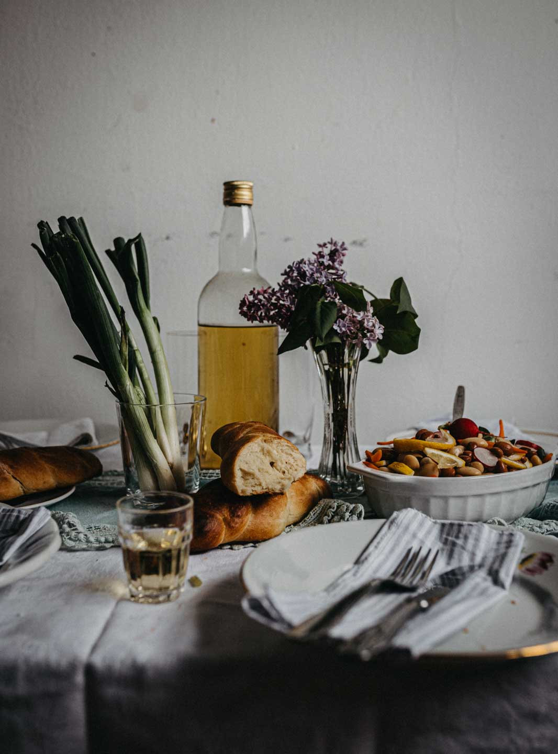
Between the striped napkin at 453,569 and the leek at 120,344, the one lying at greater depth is the leek.
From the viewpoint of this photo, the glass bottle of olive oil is 118 centimeters away.
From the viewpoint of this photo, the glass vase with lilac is 104 centimeters away.
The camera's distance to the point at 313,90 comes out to 149 centimeters.
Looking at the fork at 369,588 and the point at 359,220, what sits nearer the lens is the fork at 369,588.
